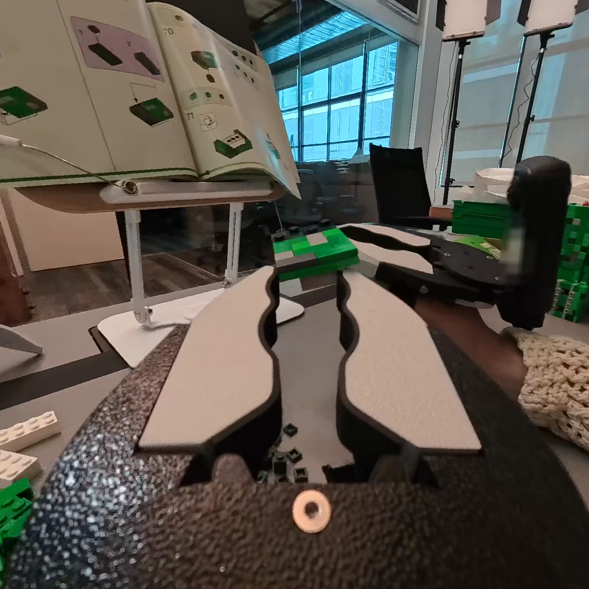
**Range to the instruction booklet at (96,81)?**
26.2 cm

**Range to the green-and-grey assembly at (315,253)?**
12.3 cm

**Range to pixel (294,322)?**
40.6 cm

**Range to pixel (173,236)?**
395.5 cm

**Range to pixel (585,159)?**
313.5 cm

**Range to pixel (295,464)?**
20.5 cm

